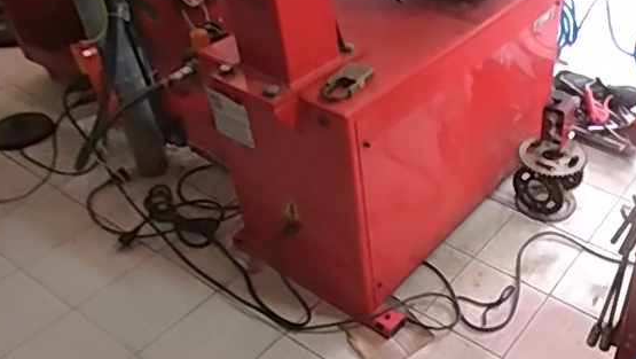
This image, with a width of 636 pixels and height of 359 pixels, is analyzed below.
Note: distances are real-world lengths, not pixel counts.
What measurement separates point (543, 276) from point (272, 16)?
831mm

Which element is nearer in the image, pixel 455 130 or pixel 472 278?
pixel 472 278

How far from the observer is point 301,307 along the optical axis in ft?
4.777

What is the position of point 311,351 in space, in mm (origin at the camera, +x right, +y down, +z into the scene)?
(-8, 352, 1367)

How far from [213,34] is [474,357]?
832mm

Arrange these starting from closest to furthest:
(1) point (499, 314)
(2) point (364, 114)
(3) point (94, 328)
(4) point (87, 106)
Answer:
(2) point (364, 114), (1) point (499, 314), (3) point (94, 328), (4) point (87, 106)

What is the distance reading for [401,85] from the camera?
116.5 cm

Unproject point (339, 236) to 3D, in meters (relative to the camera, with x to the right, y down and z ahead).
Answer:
(0.047, 0.112, 1.293)

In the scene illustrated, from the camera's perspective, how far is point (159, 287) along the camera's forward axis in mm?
1587

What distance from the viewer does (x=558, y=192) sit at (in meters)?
1.538

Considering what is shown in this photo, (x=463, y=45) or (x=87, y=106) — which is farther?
(x=87, y=106)

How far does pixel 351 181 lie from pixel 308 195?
0.136 metres

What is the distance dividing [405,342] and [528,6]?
0.793m

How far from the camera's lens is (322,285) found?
1.410 m

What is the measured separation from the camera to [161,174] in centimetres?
194.7

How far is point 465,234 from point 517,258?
14.5 centimetres

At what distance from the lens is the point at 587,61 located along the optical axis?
7.214 ft

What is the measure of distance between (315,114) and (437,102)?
2.518ft

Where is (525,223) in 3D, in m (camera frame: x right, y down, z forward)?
(0.519, 0.110, 1.573)

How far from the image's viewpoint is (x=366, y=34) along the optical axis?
1.281 meters

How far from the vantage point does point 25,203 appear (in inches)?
72.96

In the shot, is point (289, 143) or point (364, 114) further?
point (289, 143)

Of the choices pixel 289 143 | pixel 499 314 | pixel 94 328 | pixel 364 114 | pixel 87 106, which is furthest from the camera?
pixel 87 106
